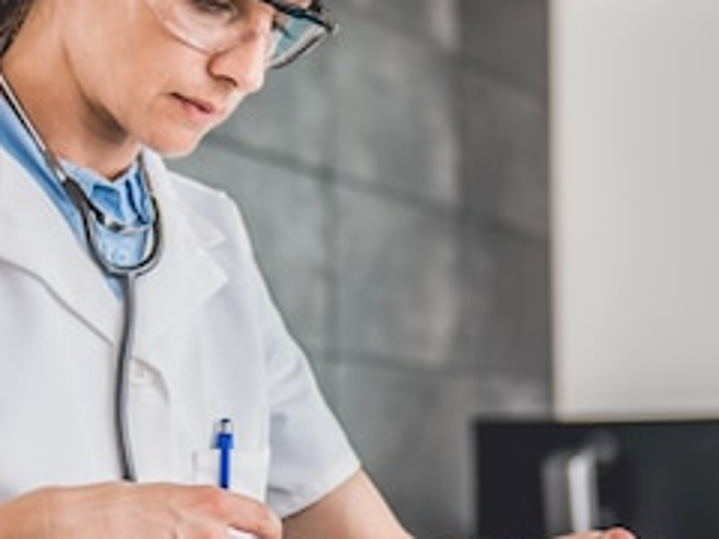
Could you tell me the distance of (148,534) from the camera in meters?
1.14

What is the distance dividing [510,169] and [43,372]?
3452 mm

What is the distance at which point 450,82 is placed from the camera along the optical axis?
446 cm

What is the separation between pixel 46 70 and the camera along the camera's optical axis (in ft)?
4.87

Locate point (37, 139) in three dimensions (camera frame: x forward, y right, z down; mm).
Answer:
(1477, -230, -93)

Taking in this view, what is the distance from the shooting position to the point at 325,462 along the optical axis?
66.4 inches

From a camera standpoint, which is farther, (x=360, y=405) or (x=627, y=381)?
(x=627, y=381)

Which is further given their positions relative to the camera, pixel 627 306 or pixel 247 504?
pixel 627 306

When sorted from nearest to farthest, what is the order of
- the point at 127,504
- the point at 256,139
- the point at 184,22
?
the point at 127,504 < the point at 184,22 < the point at 256,139

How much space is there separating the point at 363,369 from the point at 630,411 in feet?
4.10

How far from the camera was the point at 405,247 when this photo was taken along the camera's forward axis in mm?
4204

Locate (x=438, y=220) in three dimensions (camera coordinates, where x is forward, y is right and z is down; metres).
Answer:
(4.38, 0.17, -0.11)

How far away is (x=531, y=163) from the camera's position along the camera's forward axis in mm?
4913

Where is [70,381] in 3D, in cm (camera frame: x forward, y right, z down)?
(141, -20, 8)

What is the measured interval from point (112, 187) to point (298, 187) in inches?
87.4

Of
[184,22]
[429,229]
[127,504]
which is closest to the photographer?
[127,504]

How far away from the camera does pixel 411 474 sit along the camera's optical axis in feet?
13.6

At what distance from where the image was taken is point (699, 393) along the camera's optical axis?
493 cm

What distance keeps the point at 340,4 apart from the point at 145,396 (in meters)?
2.52

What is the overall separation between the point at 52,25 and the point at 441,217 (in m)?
2.94

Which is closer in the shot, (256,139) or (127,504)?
(127,504)

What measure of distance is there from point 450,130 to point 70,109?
3.00 m

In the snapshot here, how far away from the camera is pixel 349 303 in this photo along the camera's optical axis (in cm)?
394
